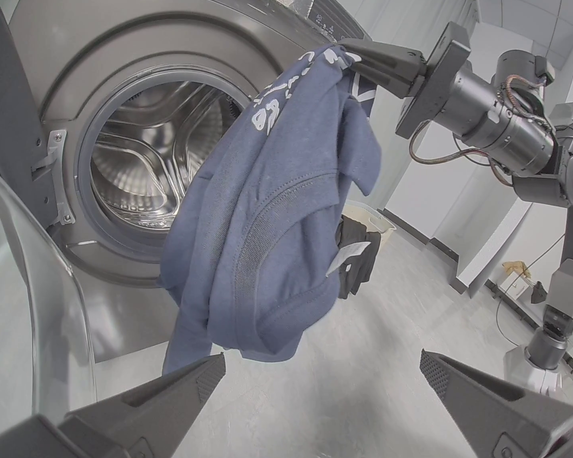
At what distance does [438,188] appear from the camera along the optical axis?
1938 millimetres

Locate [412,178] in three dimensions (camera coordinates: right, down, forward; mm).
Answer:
(1434, -623, 2125)

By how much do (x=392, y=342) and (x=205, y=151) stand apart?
100.2cm

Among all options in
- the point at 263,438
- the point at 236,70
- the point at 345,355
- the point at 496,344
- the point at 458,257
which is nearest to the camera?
the point at 236,70

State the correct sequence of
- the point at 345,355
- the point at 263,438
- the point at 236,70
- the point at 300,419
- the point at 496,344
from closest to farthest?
1. the point at 236,70
2. the point at 263,438
3. the point at 300,419
4. the point at 345,355
5. the point at 496,344

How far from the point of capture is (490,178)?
160.3 centimetres

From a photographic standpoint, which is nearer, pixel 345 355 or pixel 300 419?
pixel 300 419

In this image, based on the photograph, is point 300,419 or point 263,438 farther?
point 300,419

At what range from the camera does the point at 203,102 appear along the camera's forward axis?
20.43 inches

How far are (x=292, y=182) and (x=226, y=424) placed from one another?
1.852 ft

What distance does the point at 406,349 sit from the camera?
72.0 cm

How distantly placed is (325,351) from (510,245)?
5.757ft

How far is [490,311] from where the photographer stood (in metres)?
1.287

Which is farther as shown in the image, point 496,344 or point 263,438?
point 496,344

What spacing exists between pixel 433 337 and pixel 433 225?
164.7cm

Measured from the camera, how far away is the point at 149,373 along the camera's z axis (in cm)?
41.4

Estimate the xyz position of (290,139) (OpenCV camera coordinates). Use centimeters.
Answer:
(0.1, -6.1, 13.7)

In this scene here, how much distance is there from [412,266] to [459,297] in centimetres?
51.9

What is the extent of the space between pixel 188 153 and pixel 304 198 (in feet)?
1.823

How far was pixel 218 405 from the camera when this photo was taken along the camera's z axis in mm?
404

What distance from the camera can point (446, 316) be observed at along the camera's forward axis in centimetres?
101.2

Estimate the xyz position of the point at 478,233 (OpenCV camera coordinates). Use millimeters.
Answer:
(1916, 3, 1551)

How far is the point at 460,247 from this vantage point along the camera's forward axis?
200.0 cm
